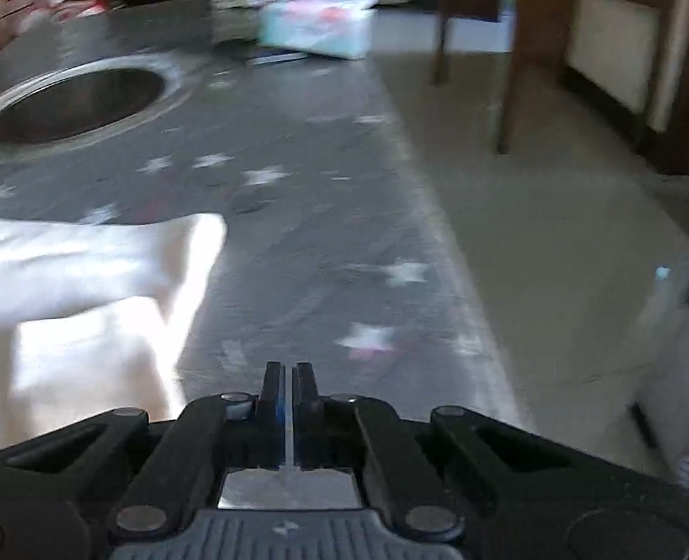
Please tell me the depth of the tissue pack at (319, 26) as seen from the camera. 527 millimeters
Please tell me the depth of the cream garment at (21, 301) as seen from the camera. 243 millimeters
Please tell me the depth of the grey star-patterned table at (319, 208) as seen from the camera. 325 millimeters
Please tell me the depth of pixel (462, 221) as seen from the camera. 1502 millimeters
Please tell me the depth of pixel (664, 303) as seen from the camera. 1250 millimeters
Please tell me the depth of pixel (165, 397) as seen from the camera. 203 millimeters
